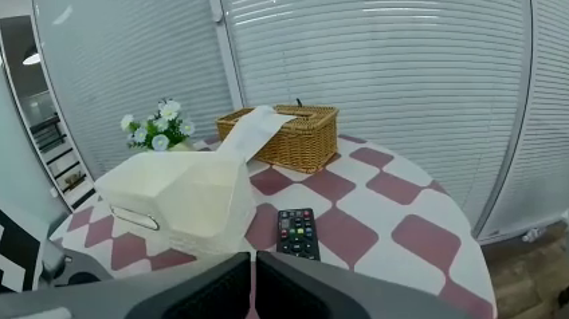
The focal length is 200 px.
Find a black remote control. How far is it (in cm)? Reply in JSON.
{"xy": [298, 233], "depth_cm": 23.9}
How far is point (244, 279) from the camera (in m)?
0.096
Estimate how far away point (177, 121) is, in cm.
42.9
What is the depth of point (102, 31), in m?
0.634
